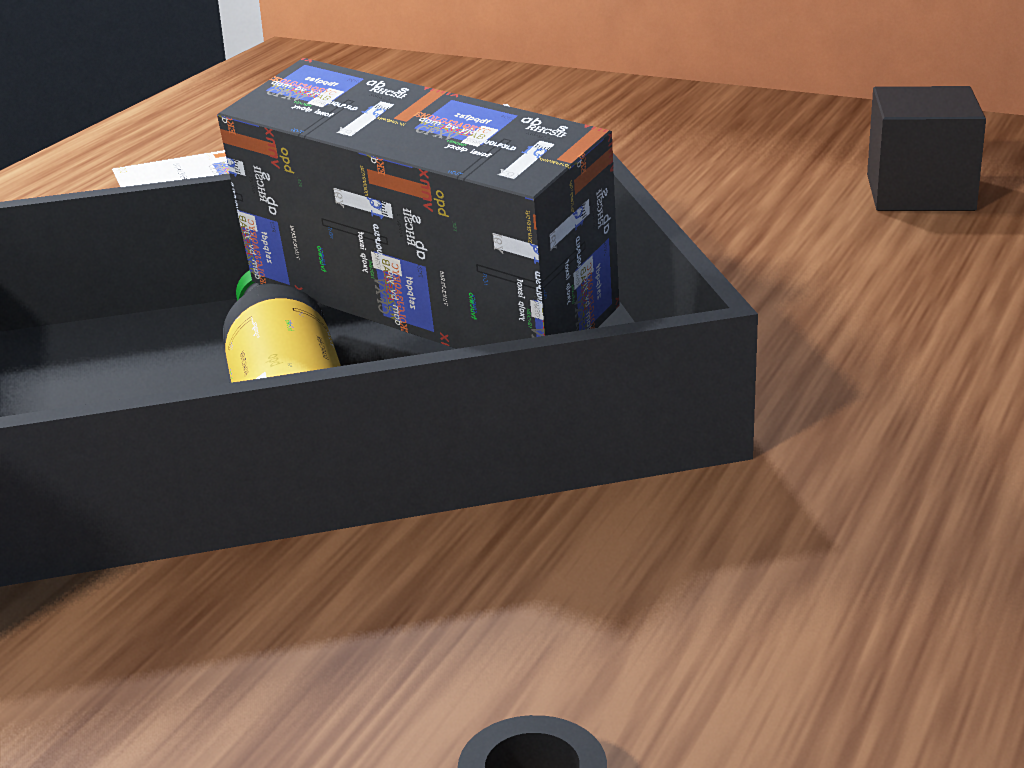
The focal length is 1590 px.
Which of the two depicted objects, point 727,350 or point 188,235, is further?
point 188,235

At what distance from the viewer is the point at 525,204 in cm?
68.9

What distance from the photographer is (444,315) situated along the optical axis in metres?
0.759

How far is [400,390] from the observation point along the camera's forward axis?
0.675 metres

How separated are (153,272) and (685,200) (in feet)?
1.124

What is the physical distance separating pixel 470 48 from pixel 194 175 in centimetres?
31.3

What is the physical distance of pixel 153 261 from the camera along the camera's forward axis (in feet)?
2.908

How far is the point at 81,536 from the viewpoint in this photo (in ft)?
2.198

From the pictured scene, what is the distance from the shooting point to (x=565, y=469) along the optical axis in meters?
0.714

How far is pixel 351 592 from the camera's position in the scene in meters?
0.657

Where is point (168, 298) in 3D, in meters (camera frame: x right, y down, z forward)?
(-0.194, -0.048, 0.899)

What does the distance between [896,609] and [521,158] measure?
25.5cm

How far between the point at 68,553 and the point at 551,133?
284 millimetres

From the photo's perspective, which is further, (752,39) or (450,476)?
(752,39)

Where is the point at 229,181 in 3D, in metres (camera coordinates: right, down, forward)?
(-0.156, -0.112, 0.876)

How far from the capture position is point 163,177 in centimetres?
109.4

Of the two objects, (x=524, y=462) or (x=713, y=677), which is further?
(x=524, y=462)
